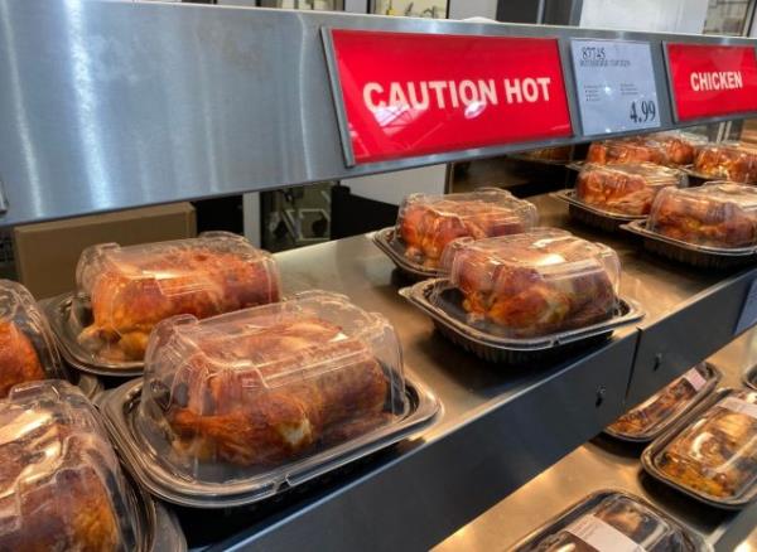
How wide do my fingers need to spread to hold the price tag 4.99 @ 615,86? 4.6 inches
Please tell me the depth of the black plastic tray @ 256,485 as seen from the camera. 27.2 inches
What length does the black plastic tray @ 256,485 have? 9.6 inches
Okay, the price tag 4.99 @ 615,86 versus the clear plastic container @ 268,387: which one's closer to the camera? The clear plastic container
